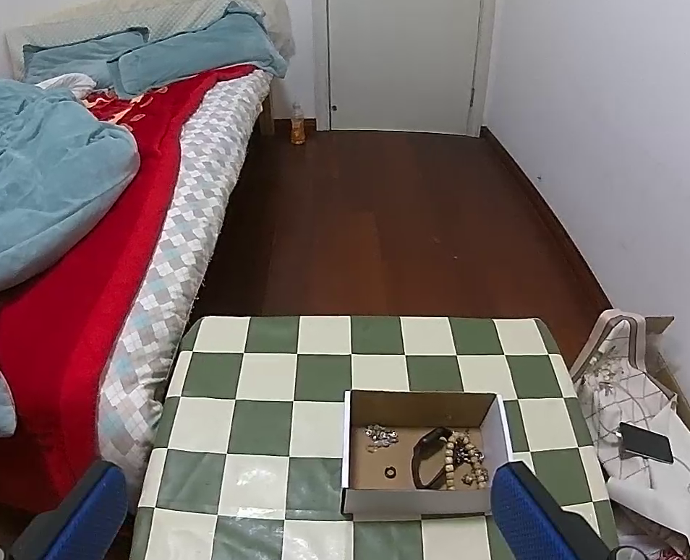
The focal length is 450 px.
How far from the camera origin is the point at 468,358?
2.042 ft

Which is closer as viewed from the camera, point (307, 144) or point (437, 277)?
point (437, 277)

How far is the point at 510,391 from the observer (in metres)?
0.58

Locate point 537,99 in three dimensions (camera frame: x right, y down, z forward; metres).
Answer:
(0.865, -0.823, 1.739)

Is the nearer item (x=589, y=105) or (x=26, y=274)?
(x=26, y=274)

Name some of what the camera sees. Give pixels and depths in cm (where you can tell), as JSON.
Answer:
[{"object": "small black ring", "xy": [390, 472]}, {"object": "bed", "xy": [129, 205], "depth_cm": 84.2}, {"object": "shallow cardboard box", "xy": [348, 458]}, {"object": "wooden bead bracelet", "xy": [473, 458]}, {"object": "black watch band", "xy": [423, 453]}]

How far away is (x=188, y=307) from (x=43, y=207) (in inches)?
14.14

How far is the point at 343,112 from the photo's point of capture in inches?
94.04

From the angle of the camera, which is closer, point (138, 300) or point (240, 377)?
point (240, 377)

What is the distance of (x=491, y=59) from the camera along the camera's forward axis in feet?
7.15

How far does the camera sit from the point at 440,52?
7.055 feet

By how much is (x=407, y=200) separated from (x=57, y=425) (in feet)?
5.32

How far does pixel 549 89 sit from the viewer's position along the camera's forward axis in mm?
1629

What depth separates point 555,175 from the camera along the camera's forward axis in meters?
1.67

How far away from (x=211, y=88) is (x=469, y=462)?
5.126 feet

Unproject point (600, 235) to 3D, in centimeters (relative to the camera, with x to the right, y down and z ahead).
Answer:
(89.0, -17.6, 136.0)

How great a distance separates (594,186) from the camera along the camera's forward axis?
1.37 m

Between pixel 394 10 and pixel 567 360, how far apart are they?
1.85 meters
